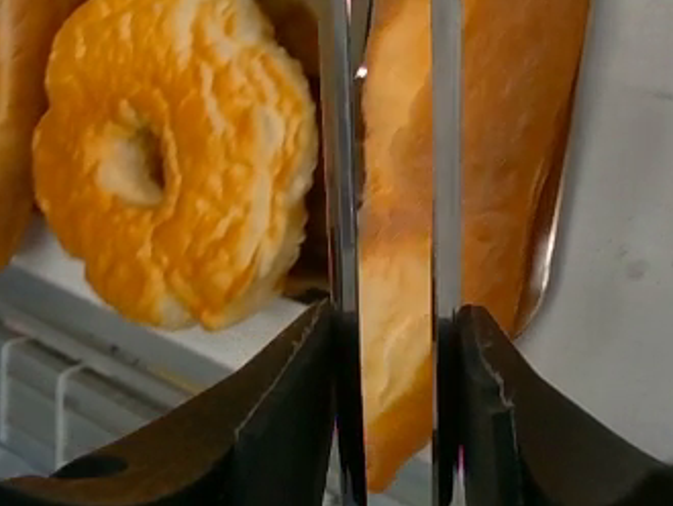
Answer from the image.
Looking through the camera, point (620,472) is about 7.2 centimetres away.
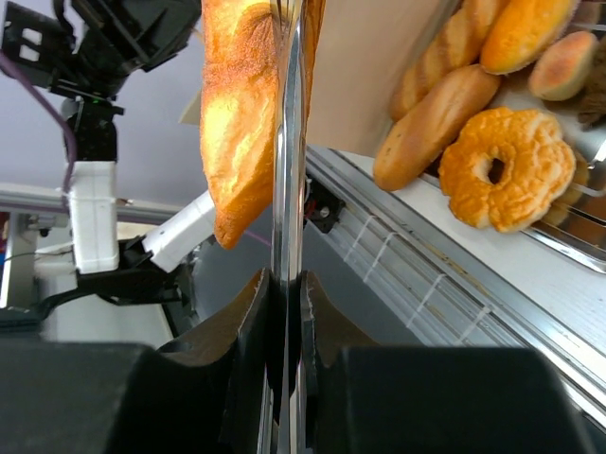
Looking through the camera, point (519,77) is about 43.0 centimetres away.
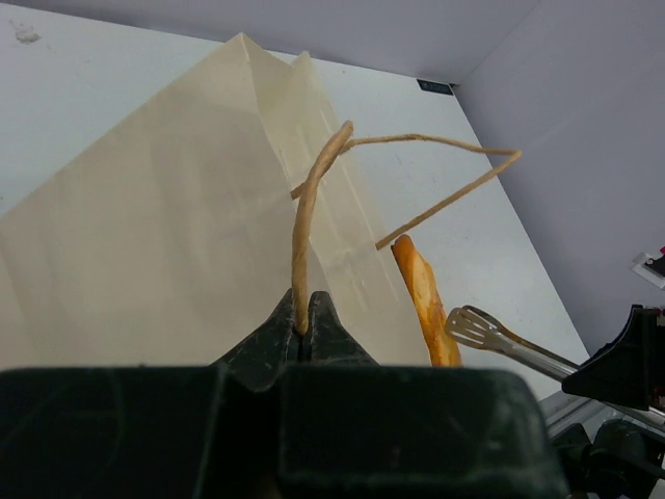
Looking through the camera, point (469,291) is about 69.5 centimetres away.
